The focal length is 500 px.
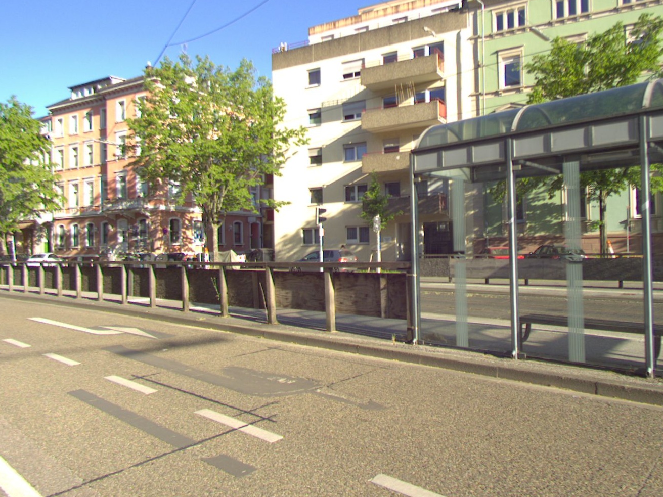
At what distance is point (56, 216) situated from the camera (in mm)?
51724

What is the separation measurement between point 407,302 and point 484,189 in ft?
80.6

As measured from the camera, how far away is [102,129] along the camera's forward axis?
48.0 metres

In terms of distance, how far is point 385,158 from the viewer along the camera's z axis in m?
31.2

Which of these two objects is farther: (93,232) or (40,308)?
(93,232)

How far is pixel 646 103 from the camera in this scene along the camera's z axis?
464cm

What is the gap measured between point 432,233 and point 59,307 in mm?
28653

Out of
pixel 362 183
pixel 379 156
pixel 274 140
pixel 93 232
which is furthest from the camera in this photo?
pixel 93 232

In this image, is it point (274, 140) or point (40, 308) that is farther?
point (274, 140)

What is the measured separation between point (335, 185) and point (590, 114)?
98.6 ft

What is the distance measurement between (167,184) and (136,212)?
30.1 feet

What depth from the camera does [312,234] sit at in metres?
36.0

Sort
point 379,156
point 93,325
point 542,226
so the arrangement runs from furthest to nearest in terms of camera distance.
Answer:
point 379,156, point 542,226, point 93,325

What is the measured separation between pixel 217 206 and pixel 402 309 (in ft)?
101

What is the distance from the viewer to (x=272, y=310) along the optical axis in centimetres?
1036

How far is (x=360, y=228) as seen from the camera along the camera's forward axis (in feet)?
113

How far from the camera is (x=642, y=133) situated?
468 centimetres

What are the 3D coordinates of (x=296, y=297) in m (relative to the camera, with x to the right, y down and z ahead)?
(-0.57, 0.78, 8.41)

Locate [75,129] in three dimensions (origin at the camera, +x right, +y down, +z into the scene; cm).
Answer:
(-2450, -1115, 4991)

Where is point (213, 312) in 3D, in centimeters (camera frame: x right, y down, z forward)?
(-235, 124, 1034)

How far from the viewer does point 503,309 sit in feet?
36.8

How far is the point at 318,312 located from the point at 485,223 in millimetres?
22046

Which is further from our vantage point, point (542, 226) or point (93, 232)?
point (93, 232)
